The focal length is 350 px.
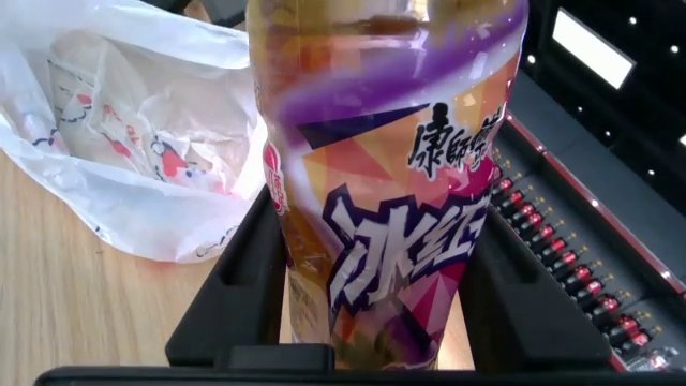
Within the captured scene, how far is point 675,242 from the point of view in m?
1.622

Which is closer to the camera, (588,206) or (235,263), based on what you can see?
(235,263)

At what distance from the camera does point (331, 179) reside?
70 mm

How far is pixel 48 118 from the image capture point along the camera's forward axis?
9.11 inches

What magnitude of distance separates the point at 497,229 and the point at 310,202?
0.054 metres

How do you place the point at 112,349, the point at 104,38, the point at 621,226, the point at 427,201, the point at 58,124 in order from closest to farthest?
the point at 427,201, the point at 112,349, the point at 58,124, the point at 104,38, the point at 621,226

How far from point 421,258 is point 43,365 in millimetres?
177

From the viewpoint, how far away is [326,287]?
8.7 centimetres

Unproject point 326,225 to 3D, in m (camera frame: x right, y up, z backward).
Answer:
(-0.003, -0.007, -0.077)

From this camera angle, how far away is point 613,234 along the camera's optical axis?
163.7 centimetres

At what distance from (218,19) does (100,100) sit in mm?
212

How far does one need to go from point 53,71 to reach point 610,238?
2077mm

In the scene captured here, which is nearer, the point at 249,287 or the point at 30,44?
the point at 249,287

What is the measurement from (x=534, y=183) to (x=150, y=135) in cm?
195.5

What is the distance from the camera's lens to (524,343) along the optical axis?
6.6 centimetres

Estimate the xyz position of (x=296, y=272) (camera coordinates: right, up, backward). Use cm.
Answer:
(-1.2, -2.1, -9.5)

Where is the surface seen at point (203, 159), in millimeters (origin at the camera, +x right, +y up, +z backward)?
(-143, 38, -358)

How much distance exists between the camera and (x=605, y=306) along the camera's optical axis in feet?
5.075

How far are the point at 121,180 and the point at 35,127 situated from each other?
66mm

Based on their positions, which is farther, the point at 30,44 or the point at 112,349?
the point at 30,44

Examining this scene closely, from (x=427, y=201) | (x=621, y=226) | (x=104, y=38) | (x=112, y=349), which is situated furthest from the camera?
(x=621, y=226)

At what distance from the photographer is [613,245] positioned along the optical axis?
65.51 inches

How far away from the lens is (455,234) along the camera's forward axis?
0.082 metres
